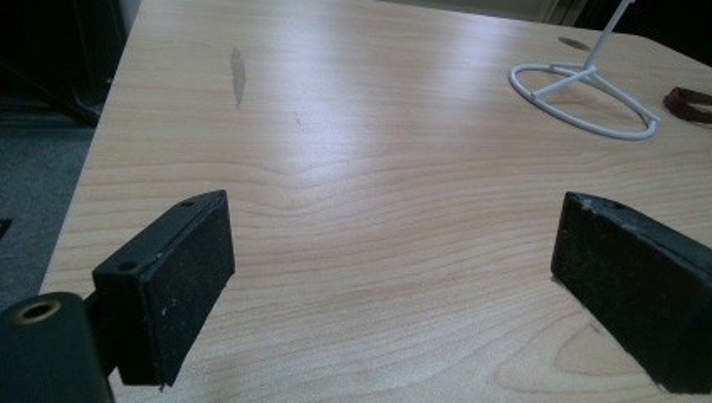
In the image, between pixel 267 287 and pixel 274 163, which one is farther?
pixel 274 163

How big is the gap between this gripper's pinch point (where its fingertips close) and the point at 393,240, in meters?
0.058

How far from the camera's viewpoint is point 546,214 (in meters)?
0.205

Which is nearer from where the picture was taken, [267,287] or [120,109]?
[267,287]

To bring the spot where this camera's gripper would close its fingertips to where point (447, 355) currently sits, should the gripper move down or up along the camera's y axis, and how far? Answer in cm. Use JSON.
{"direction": "down", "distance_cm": 5.0}

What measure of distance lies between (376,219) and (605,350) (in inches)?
4.30

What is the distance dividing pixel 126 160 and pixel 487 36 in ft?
1.429

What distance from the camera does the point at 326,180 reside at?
0.628 feet

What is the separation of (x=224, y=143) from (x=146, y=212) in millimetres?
59

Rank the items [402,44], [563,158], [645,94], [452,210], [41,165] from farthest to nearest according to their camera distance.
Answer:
1. [41,165]
2. [645,94]
3. [402,44]
4. [563,158]
5. [452,210]

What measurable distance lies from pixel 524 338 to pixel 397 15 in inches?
15.96

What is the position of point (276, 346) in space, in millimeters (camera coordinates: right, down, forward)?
(-27, 50, 124)

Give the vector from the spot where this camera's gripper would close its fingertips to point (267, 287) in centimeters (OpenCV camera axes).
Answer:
(-4.4, 2.7, 2.7)

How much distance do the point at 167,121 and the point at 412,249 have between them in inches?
5.90

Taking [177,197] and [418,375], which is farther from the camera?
[177,197]

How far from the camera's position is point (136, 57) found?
24.3cm

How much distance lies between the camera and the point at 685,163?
0.292 m

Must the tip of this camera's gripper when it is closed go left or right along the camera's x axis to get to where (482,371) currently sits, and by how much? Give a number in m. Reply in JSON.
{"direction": "right", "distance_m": 0.036}

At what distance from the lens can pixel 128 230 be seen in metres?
0.145

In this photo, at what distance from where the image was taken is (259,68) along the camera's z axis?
0.874 feet

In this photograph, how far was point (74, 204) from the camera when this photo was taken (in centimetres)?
14.9

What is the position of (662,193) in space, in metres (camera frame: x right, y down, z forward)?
(0.212, -0.005, 0.248)

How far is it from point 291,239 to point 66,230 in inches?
3.40

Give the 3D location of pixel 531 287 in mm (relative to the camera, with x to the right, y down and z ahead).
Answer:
(80, 39, 163)

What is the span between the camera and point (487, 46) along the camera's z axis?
421 millimetres

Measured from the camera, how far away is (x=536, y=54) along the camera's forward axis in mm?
434

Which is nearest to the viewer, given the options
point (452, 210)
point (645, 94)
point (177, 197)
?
point (177, 197)
